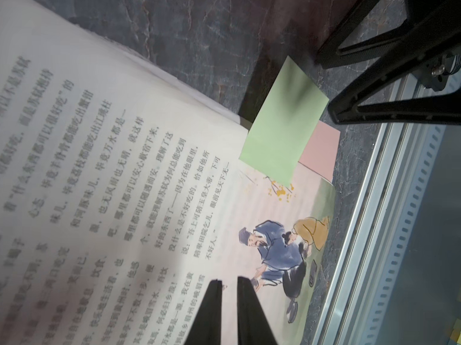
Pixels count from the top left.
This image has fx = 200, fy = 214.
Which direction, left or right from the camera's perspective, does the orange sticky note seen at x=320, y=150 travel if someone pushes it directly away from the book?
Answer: right
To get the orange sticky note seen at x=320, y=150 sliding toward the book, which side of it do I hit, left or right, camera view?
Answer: right
